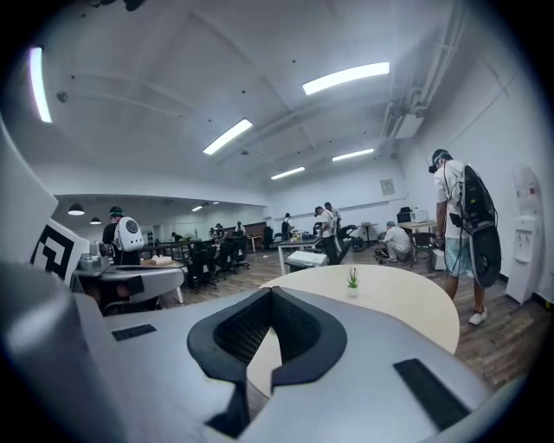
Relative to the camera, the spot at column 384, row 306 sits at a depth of 0.4 meters.
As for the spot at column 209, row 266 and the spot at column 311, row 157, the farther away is the spot at column 311, row 157.
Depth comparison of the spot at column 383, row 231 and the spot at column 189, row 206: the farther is the spot at column 189, row 206.
